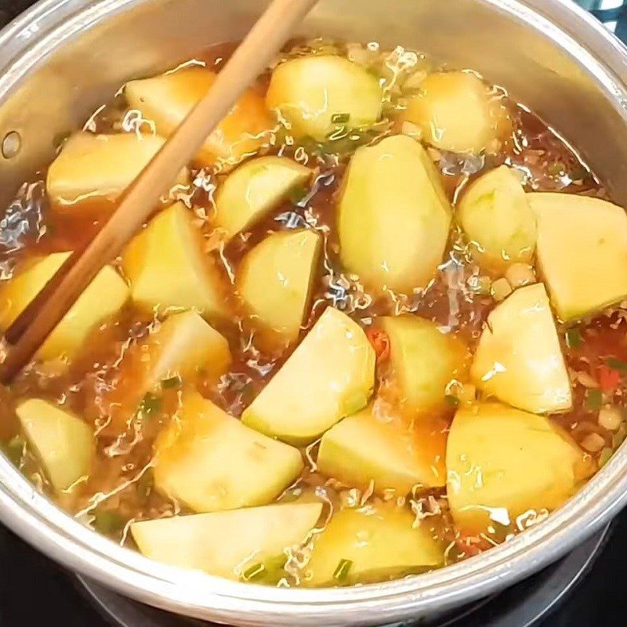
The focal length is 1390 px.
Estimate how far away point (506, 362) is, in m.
0.51
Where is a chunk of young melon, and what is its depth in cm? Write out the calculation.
Location: (228, 538)
Edge pixels: (139, 547), (314, 525)
Size in pixels = √((314 - 139)² + (547 - 525)²) = 176 px
Physical size ≈ 6.0 cm
Depth = focal length × physical size / size in pixels = 1390 × 6.0 / 176 = 47.4 cm
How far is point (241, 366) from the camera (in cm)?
51.5
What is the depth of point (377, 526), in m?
0.48
